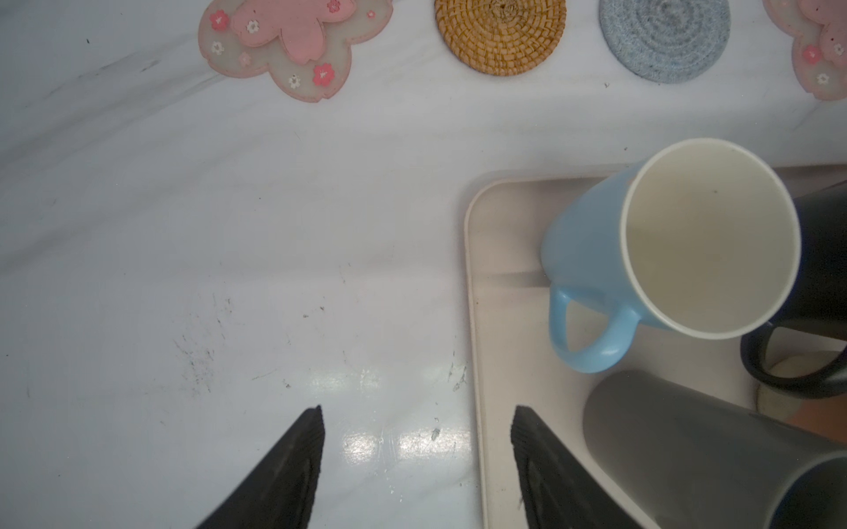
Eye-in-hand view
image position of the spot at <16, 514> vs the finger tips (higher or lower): lower
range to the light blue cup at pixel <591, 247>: 15cm
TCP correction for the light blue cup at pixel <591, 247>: right 9cm, up 2cm
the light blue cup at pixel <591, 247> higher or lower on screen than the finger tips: higher
